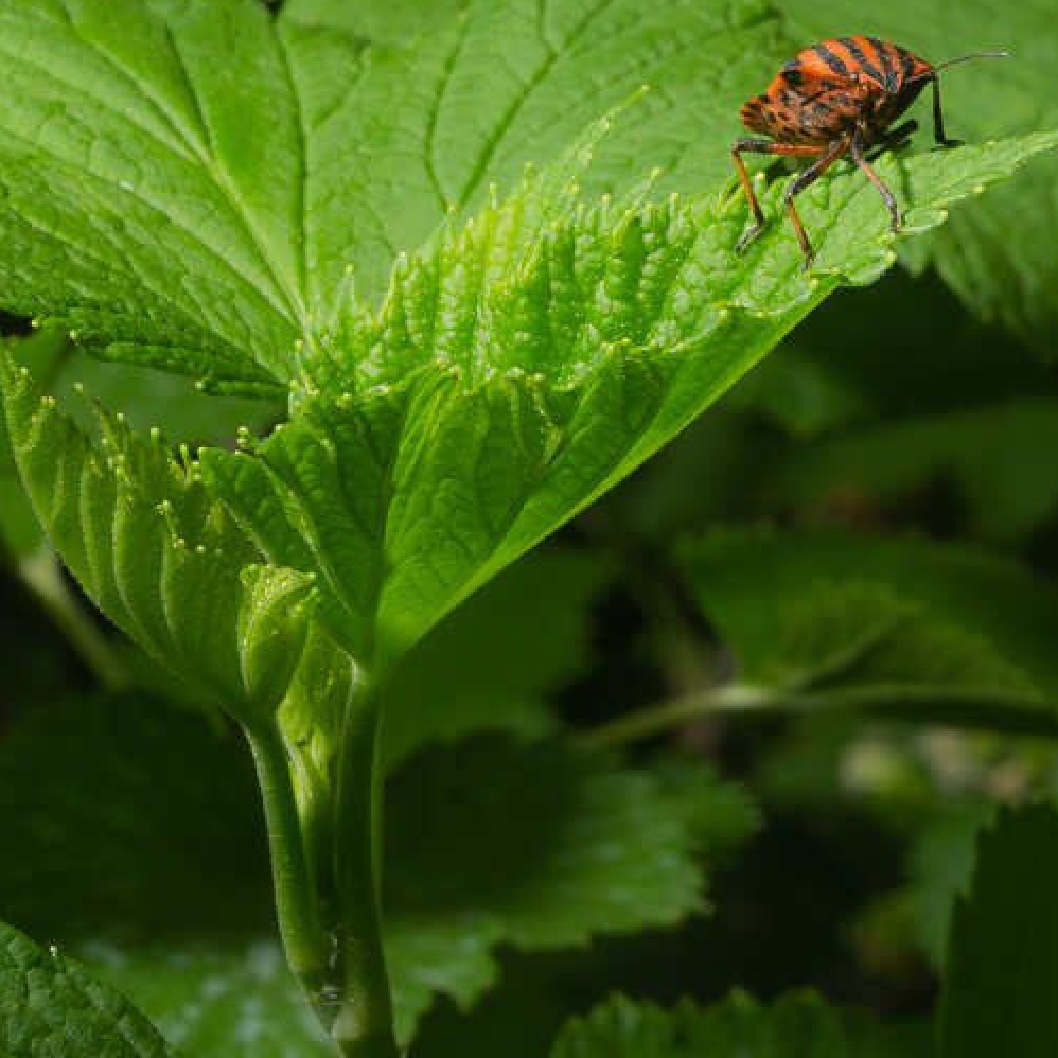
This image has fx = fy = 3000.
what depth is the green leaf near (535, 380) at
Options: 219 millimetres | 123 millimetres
123 millimetres
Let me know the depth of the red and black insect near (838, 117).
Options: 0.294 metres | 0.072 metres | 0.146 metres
0.146 metres
